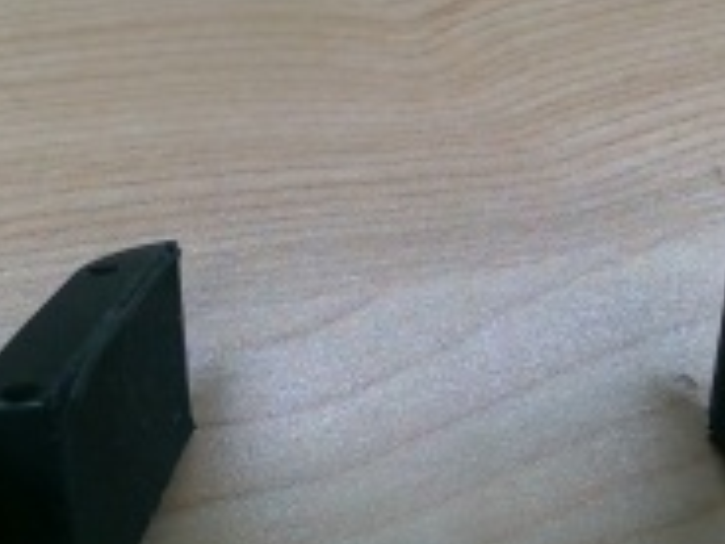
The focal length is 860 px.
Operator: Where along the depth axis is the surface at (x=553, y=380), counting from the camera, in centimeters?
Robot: about 10.8 cm
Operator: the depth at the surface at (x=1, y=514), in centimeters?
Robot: about 6.5 cm
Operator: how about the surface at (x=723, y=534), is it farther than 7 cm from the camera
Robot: yes
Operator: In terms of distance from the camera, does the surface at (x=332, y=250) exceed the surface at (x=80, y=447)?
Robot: yes
